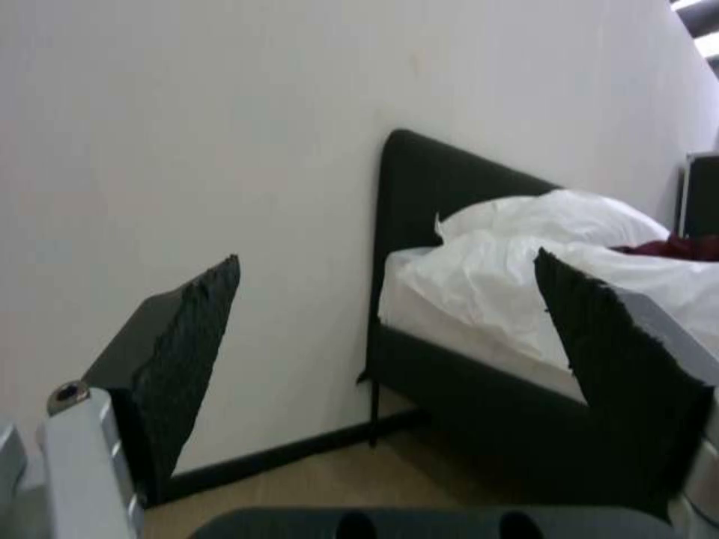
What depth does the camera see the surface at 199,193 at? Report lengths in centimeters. 95.1
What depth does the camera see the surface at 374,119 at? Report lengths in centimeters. 126.1
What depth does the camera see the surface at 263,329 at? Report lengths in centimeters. 108.5
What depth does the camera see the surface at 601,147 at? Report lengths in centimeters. 232.5
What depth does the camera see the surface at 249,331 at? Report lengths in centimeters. 105.9
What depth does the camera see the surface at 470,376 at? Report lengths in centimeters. 95.6
